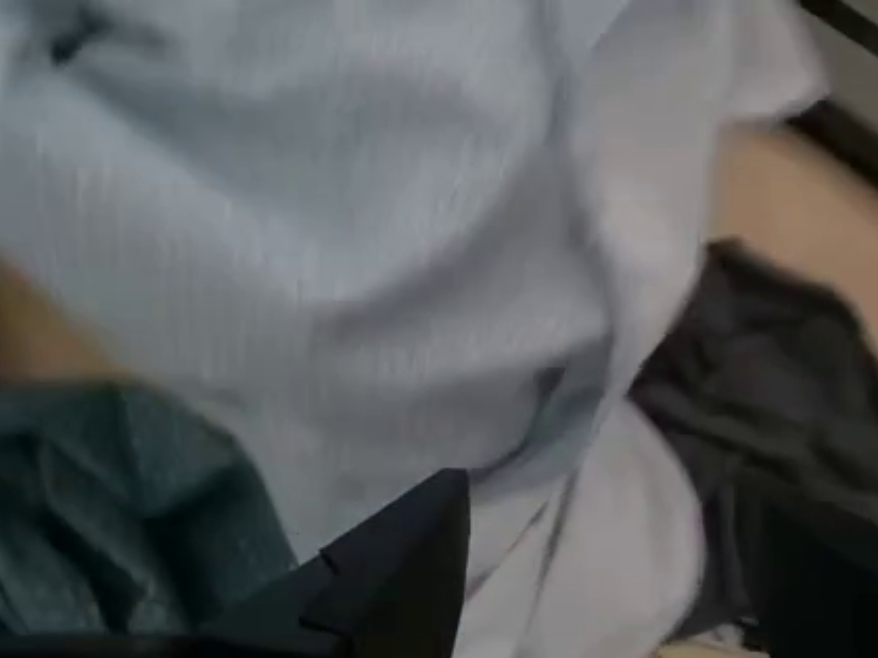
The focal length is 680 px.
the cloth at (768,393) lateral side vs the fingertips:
right
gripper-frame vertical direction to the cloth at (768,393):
down
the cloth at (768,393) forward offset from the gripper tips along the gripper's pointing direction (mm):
229
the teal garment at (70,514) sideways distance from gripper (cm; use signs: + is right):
-20
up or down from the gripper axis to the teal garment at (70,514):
down
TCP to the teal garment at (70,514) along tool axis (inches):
6
